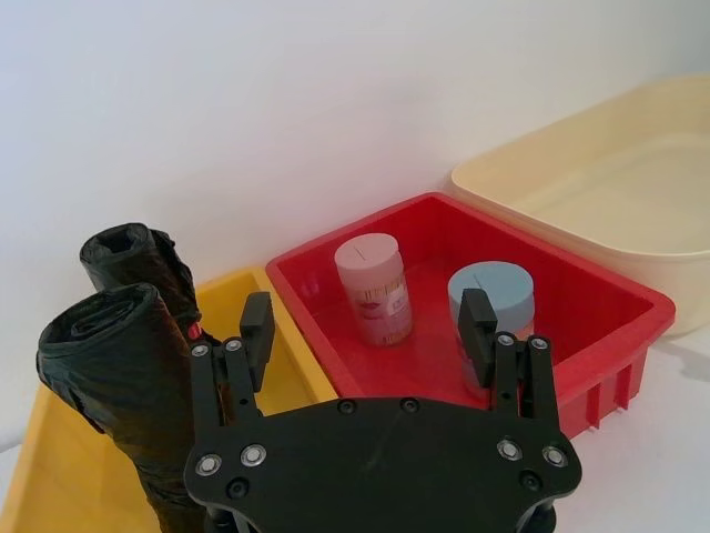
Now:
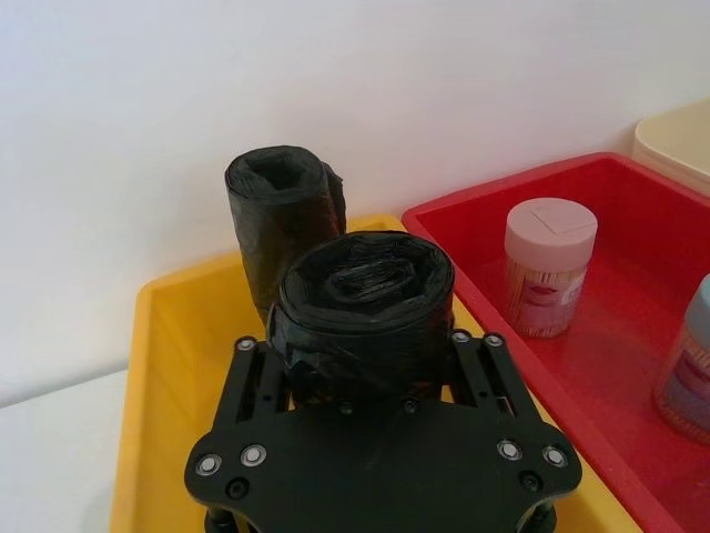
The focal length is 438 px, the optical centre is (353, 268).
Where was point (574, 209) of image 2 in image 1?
[382, 238]
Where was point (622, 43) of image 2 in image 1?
[417, 113]
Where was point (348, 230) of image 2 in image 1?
[221, 281]
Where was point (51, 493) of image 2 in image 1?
out of view
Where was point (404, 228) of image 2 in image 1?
[266, 276]
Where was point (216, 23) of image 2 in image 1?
[78, 143]
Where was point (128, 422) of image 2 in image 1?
[21, 460]
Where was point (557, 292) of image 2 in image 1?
[381, 305]
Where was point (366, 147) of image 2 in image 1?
[221, 216]
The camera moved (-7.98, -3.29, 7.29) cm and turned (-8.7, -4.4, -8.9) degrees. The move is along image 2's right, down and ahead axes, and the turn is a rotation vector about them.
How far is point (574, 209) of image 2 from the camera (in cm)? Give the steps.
In image 1: (382, 238)
Lens distortion: small
With the camera's turn undone = (382, 238) rotated by (8.7, 4.4, 8.9) degrees = (427, 177)
Parallax in x = 427 - 574 = -147 px
Pixels from centre = 427 - 353 = 74 px
Depth = (focal length * move right - pixels from centre * move ahead) / parallax = (438 * (-7.98) - 74 * 7.29) / (-147) = (-3495.24 - 539.46) / (-147) = -4034.7 / (-147) = 27.4 cm
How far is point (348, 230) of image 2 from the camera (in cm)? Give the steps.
In image 1: (221, 281)
Lens distortion: small
With the camera's turn undone = (221, 281) rotated by (8.7, 4.4, 8.9) degrees = (260, 197)
Parallax in x = 260 - 348 = -88 px
Pixels from centre = 260 - 353 = -93 px
Depth = (focal length * move right - pixels from centre * move ahead) / parallax = (438 * (-7.98) - (-93) * 7.29) / (-88) = (-3495.24 - (-677.97)) / (-88) = -2817.27 / (-88) = 32.0 cm
